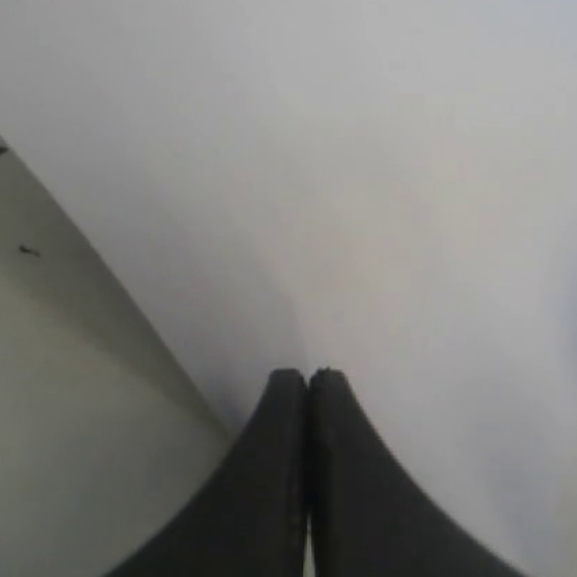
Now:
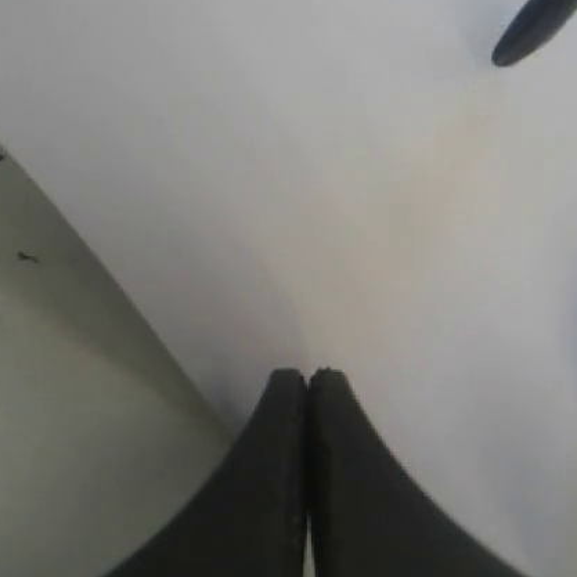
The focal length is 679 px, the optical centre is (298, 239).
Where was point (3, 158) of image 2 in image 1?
[5, 151]
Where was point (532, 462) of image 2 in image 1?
[528, 466]
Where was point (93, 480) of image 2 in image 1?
[91, 477]
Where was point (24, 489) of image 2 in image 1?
[22, 484]
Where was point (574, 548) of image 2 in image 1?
[569, 552]
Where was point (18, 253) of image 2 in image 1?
[20, 247]
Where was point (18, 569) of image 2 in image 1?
[15, 565]
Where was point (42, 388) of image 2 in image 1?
[42, 383]
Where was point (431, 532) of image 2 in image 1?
on the gripper
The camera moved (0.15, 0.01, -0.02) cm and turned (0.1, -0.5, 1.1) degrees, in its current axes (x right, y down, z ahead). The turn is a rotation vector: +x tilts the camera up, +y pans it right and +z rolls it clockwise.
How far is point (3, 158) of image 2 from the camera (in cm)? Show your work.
Match in image 1: (5, 151)
Lens distortion: small
With the camera's turn undone = (5, 151) rotated by (-0.1, 0.5, -1.1) degrees = (10, 158)
Parallax in x = 10 - 3 = 7 px, too small to triangulate
Depth ≈ 11.7 cm
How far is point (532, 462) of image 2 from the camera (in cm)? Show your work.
Match in image 1: (528, 466)
Lens distortion: small
With the camera's turn undone = (528, 466) rotated by (-0.1, 0.5, -1.1) degrees = (539, 463)
Parallax in x = 539 - 532 = 7 px, too small to triangulate
Depth ≈ 15.7 cm
